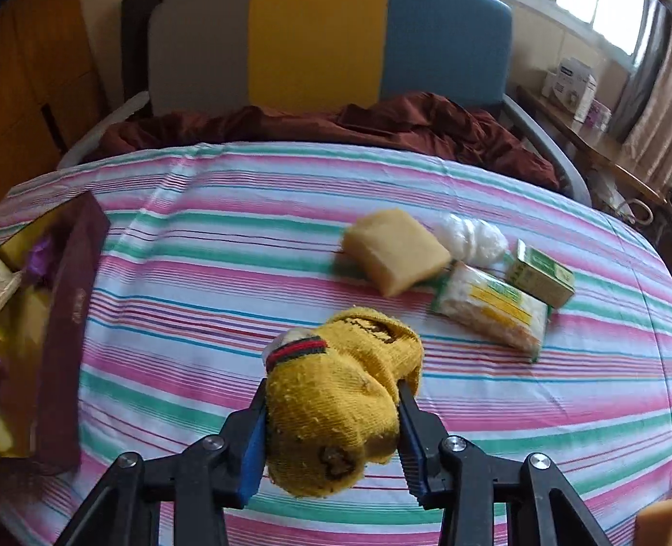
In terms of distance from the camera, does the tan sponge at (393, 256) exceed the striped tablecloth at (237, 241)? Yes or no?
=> no
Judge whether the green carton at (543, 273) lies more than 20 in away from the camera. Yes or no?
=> no
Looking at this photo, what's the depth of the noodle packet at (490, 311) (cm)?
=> 20.5
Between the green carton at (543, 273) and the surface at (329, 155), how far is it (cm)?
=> 27.4
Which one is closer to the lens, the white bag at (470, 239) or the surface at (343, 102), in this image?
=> white bag at (470, 239)
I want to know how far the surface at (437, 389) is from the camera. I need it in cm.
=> 18.7
